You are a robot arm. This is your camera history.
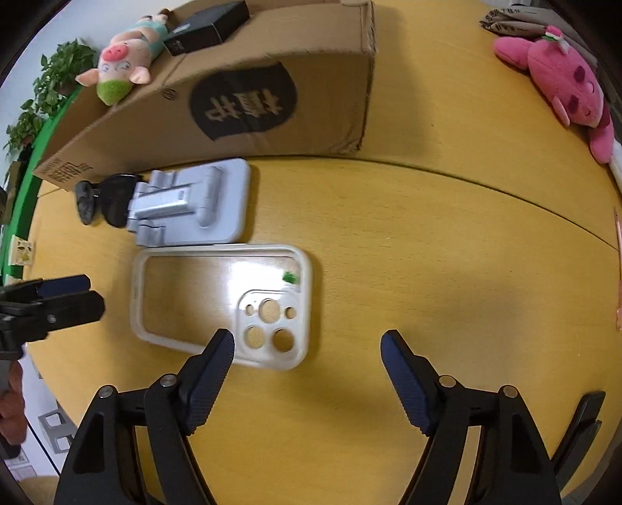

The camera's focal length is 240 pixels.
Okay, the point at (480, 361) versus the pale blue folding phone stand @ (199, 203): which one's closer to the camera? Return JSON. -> {"result": "point at (480, 361)"}
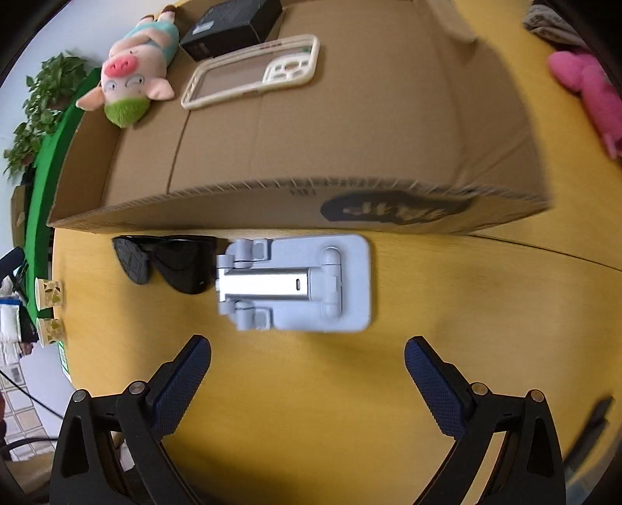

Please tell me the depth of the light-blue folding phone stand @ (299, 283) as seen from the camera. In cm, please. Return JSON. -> {"result_cm": 14.8}
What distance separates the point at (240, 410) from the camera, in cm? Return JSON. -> {"result_cm": 18.6}
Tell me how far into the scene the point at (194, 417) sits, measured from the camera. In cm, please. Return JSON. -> {"result_cm": 20.2}
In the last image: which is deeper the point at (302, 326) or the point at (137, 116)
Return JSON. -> {"result": "point at (137, 116)"}
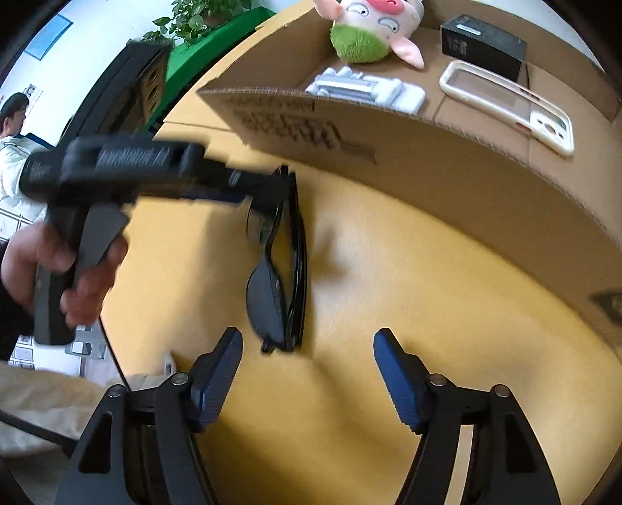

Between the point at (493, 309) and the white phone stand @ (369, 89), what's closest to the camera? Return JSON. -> {"result": "point at (493, 309)"}
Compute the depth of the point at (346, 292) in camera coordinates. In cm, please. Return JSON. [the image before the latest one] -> {"result_cm": 14.6}
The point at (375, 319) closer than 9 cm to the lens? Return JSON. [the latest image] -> {"result": false}
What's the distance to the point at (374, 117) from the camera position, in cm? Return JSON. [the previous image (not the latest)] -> {"result_cm": 14.9}
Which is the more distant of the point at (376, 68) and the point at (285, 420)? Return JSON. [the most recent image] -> {"result": "point at (376, 68)"}
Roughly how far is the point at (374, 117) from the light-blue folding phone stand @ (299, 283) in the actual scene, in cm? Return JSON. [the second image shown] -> {"result_cm": 13.4}
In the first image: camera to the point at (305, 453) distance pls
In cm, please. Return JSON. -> {"result_cm": 14.3}
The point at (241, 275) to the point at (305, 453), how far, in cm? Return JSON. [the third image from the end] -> {"result_cm": 14.6}
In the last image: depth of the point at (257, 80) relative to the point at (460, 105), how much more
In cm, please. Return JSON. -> {"result_cm": 5.3}
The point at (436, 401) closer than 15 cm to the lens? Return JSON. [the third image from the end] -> {"result": true}
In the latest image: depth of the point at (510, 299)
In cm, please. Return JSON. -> {"result_cm": 10.8}
